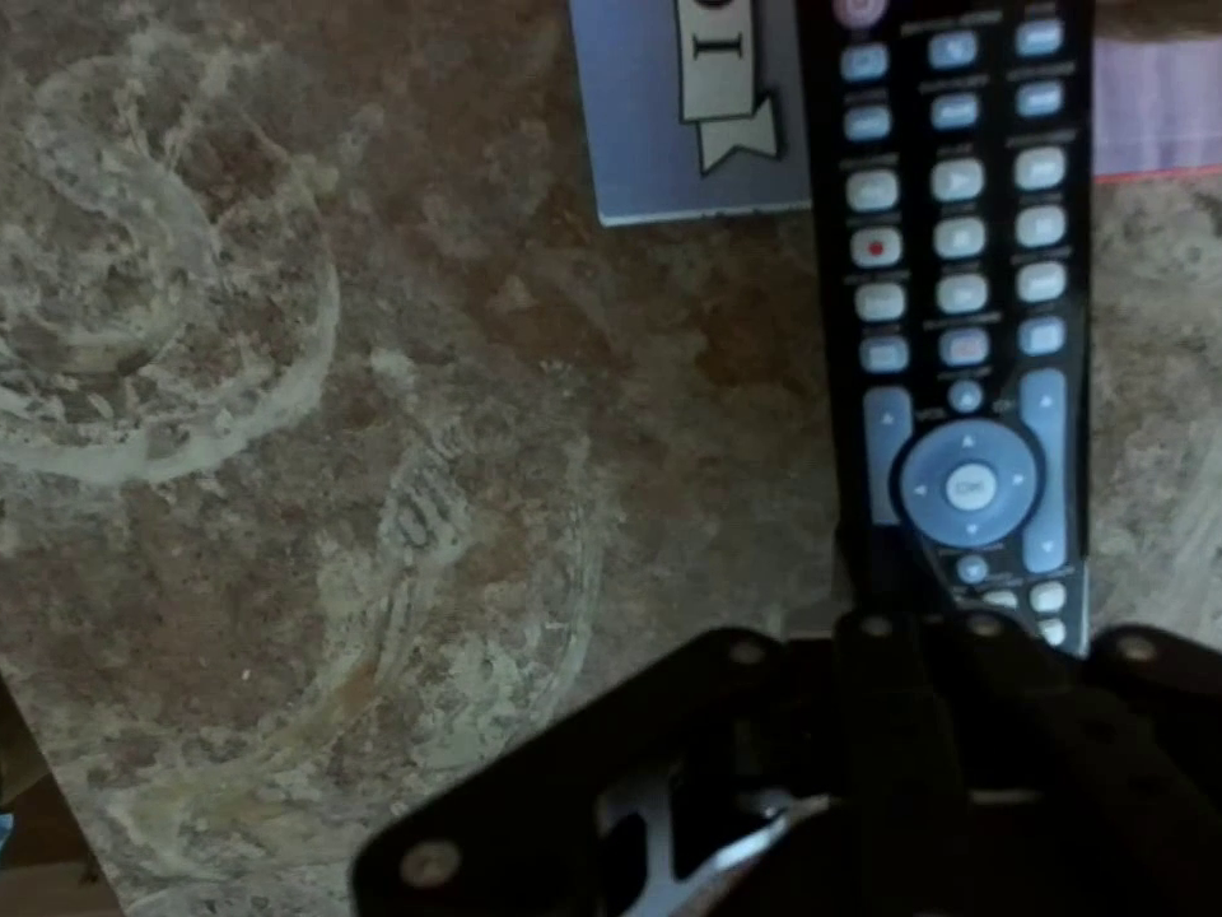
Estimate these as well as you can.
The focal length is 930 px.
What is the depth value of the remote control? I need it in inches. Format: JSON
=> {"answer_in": 5.5}
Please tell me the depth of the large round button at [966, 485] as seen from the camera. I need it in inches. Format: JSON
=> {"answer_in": 6.2}
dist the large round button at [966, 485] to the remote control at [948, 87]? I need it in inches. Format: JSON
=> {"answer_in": 2.5}
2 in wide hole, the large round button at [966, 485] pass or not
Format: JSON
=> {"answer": true}
